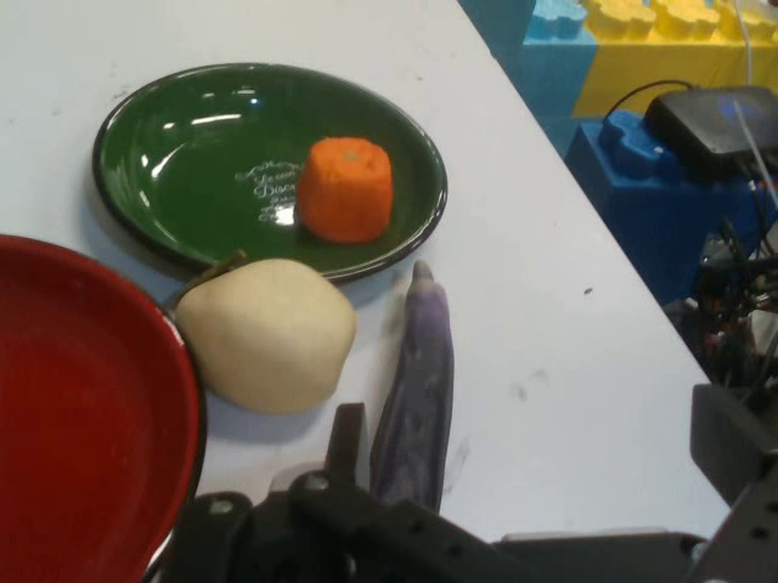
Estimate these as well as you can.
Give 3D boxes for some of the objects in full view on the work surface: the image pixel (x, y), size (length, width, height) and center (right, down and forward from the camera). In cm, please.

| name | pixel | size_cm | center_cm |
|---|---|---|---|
| beige round vegetable | [276, 335] | [8.1, 6.3, 6.2] | [-6.1, 3.0, 37.2] |

